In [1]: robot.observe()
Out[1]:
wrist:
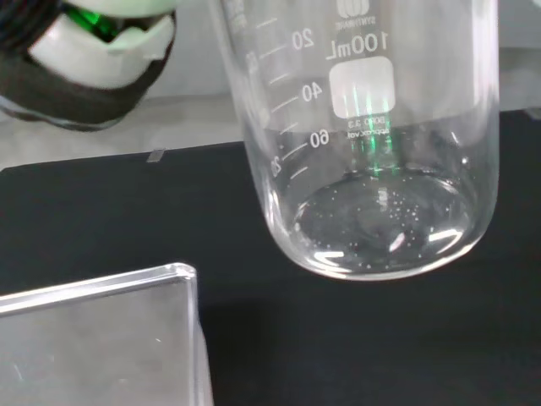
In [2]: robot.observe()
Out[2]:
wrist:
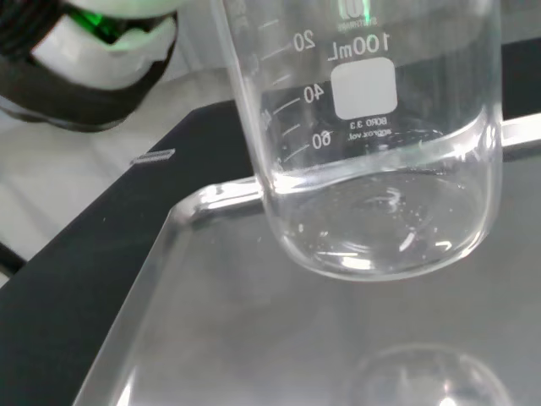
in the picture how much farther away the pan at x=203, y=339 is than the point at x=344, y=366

0.040 m

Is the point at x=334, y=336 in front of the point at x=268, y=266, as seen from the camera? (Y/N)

Y

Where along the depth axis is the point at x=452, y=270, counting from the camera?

0.251 m

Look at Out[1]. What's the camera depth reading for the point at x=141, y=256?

0.516 m

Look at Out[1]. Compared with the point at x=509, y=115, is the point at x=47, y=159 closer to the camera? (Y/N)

N

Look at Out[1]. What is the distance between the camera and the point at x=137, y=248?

0.530 m

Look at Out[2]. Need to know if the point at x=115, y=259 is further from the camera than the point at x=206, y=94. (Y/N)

N

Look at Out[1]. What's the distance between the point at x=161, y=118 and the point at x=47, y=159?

0.189 m

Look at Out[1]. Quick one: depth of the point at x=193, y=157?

0.708 m

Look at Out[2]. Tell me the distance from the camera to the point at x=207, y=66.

0.797 m

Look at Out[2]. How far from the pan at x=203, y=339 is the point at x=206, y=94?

0.631 m

